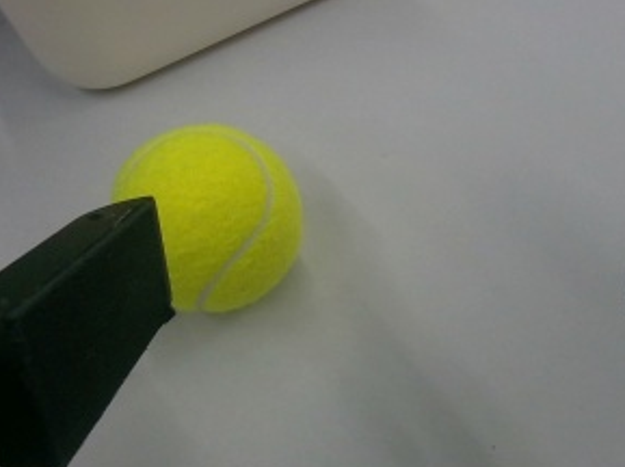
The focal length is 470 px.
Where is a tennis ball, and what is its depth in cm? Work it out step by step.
Position in the image: (215, 176)
Edges: (171, 131), (263, 295)
Apparent size = sqrt((263 - 171)**2 + (295 - 131)**2) = 188 px
True size ~ 6.4 cm
Distance = focal length * true size / apparent size = 470 * 6.4 / 188 = 16.0 cm
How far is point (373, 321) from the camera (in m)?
0.185
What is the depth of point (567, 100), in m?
0.262
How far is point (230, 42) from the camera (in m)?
0.292
